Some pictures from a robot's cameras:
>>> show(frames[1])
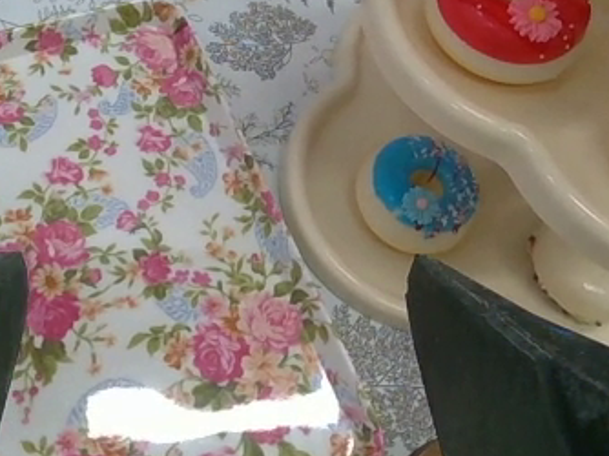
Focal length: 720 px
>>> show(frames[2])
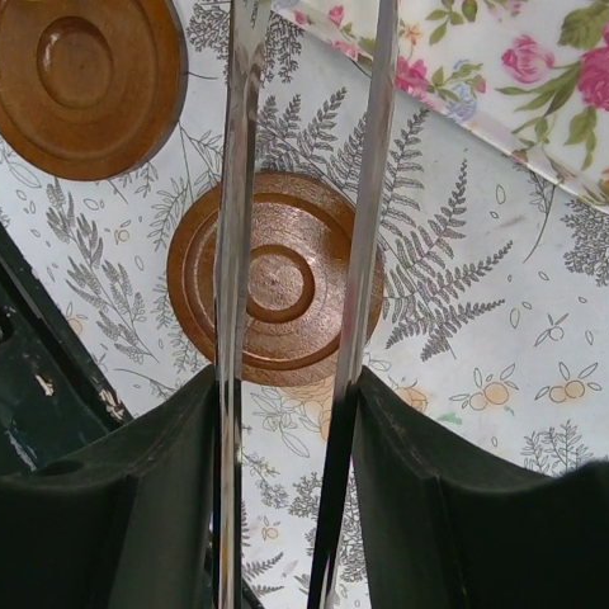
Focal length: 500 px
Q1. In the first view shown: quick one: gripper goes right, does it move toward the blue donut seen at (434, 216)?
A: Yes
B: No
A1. A

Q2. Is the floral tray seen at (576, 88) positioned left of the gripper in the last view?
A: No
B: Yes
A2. A

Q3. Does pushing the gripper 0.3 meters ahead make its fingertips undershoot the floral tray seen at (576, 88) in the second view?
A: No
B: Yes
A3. A

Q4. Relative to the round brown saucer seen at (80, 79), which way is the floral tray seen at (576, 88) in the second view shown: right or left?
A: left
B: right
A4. B

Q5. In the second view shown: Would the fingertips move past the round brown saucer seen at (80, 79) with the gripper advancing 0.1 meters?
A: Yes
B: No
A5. B

